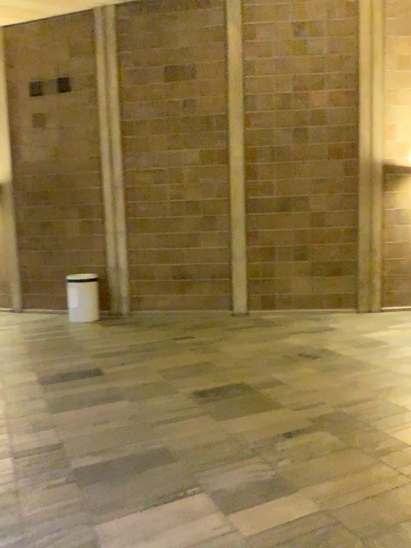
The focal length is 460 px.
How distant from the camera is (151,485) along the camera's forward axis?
8.18 feet

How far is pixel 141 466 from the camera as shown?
270cm

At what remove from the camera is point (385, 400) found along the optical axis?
11.7ft

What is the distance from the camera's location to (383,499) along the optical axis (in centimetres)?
235

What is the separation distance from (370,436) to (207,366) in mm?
1923

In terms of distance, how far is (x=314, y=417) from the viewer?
3.32m

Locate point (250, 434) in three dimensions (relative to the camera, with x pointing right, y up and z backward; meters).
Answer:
(0.31, -1.12, -3.08)

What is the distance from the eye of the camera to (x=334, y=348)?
4945mm

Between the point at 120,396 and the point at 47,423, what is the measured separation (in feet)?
2.23

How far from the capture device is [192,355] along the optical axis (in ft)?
16.3

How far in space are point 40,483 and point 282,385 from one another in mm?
2161

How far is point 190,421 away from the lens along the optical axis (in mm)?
3316

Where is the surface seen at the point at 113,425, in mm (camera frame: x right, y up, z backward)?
(-653, -1131, -3271)

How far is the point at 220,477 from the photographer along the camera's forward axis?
2.56 m

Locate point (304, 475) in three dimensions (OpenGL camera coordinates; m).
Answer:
(0.56, -1.16, -2.56)
